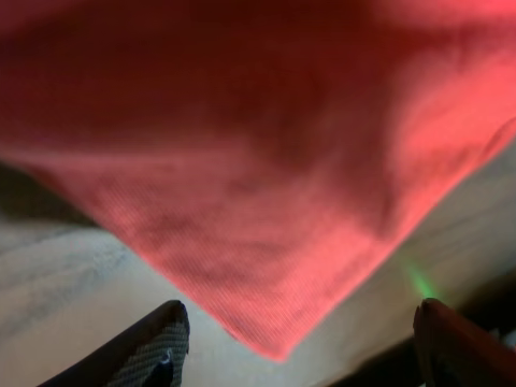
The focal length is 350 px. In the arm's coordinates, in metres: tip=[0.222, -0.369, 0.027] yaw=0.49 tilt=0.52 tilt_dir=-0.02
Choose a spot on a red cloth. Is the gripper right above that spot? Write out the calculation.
Red cloth: at (278, 161)
Going straight down, the gripper lands at: (252, 230)
Offset right in the image ~ 0.011 m
Offset up in the image ~ 0.026 m
Image right, in the arm's axes = (cos(yaw), sin(yaw)) = (cos(0.49), sin(0.49)) = (0.882, 0.471)
Image up, in the arm's axes = (-sin(yaw), cos(yaw)) = (-0.471, 0.882)
Move = offset right * image right + offset up * image up = 0.011 * (0.882, 0.471) + 0.026 * (-0.471, 0.882) = (-0.003, 0.028) m
Target = tip + move = (0.222, -0.369) + (-0.003, 0.028) = (0.219, -0.341) m
Distance to move = sqrt((-0.003)**2 + 0.028**2) = 0.028 m
Lined up (within 0.02 m)? 0.028 >= 0.02, so no
